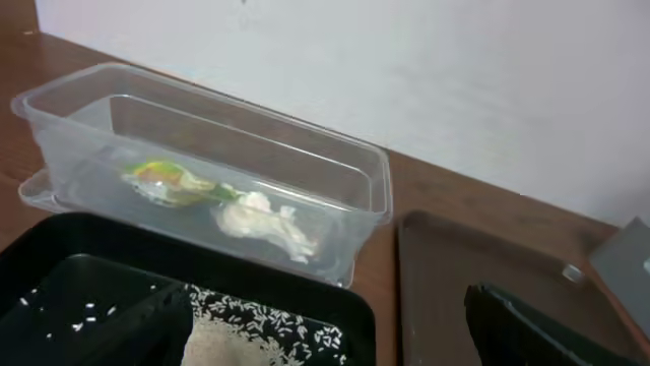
Give me the depth of the black tray @ (75, 239). Give it in millimeters. Return JSON.
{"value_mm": 264}
My fingers vs the black tray @ (75, 239): how far apart, left to right? Give it in millimeters. Return JSON. Count right as positive.
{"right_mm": -204}
